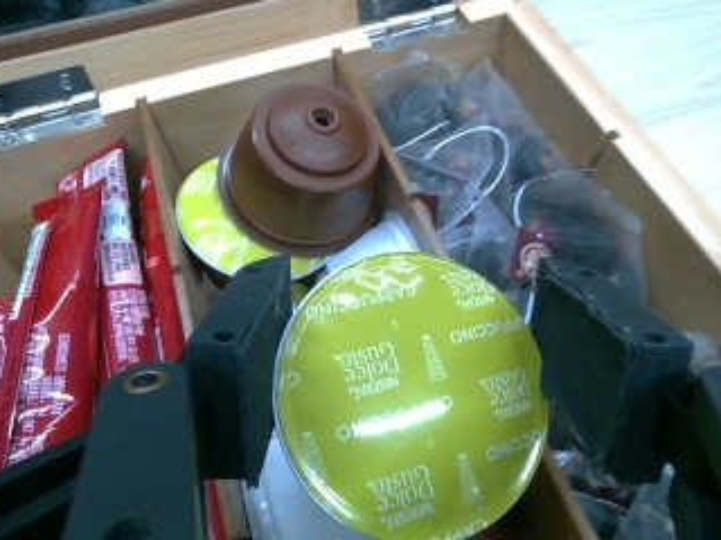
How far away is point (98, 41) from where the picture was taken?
16.4 centimetres

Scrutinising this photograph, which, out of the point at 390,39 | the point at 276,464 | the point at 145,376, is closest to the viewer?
the point at 145,376

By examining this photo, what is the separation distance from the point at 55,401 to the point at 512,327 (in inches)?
4.00

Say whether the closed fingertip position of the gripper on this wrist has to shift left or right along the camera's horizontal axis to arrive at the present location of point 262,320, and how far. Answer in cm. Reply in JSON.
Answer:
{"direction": "left", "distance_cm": 2.8}

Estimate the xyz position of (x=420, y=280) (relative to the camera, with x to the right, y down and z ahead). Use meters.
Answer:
(0.010, 0.002, 0.085)

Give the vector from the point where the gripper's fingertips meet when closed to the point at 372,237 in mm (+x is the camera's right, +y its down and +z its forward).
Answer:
(-8, -18, 47)

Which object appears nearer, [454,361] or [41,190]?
[454,361]

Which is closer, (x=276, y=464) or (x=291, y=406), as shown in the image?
(x=291, y=406)

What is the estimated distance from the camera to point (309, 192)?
5.29 inches

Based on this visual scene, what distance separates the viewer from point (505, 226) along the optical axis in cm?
15.2

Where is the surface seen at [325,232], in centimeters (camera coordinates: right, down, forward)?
(-1.1, -1.1, 15.1)

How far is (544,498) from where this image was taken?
4.43 inches

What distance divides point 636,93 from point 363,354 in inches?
10.65

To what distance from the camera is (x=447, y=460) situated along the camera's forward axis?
0.074 meters

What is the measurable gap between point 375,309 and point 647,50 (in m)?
0.300

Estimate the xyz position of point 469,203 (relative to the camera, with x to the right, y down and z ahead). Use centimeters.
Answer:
(3.5, -2.1, 15.7)

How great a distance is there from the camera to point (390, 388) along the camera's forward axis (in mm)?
76

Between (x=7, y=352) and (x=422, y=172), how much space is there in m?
0.126

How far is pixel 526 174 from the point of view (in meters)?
0.168

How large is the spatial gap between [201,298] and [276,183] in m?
0.043

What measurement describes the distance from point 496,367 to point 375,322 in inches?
0.85

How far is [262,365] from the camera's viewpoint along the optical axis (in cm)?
7.9

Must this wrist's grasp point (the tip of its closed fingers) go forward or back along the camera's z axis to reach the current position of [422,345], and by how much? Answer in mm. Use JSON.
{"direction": "back", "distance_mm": 34}

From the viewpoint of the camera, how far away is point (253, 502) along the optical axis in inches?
4.80

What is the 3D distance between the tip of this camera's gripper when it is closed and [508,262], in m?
0.044

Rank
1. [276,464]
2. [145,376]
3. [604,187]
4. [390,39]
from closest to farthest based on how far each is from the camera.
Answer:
[145,376] → [276,464] → [604,187] → [390,39]

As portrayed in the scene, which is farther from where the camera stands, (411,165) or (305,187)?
(411,165)
